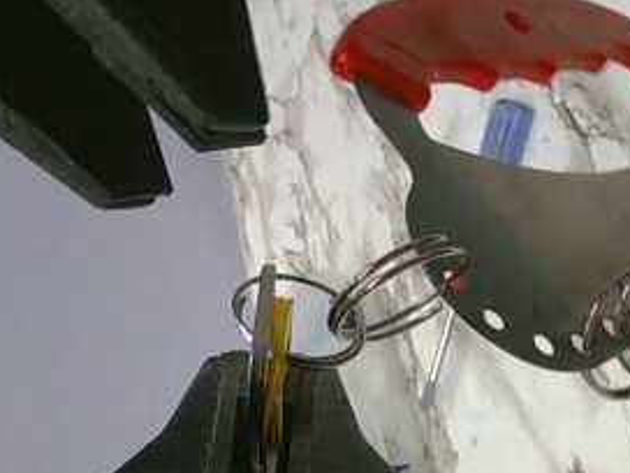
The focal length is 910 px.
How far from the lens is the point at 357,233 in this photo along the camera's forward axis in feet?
2.178

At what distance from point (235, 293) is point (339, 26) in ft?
0.862

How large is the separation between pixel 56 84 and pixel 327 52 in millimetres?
561

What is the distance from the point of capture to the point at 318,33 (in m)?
0.723

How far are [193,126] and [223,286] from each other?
27.06 inches

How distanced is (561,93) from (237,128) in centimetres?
37.5

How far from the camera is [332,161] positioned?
2.291 ft

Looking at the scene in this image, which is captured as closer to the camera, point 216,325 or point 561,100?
point 561,100

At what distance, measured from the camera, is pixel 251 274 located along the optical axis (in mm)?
825

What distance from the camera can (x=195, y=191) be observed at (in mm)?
856

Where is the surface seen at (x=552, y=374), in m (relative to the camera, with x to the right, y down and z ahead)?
(0.128, 0.074, 0.485)

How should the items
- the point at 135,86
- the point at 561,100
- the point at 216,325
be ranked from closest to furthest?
the point at 135,86, the point at 561,100, the point at 216,325

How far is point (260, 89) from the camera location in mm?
148

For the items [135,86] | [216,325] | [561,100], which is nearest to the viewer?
[135,86]

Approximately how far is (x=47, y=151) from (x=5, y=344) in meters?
0.587

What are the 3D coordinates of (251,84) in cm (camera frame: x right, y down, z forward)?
(-1.0, -2.4, 14.7)

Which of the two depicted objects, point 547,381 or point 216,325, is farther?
point 216,325

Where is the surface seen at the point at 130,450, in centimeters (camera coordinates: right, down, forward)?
(-14.6, 17.0, 71.4)

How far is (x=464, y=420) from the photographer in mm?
547

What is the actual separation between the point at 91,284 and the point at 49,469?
0.161 m

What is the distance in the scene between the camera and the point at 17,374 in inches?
27.52

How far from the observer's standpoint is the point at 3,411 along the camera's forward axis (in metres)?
0.682

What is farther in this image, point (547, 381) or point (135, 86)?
point (547, 381)
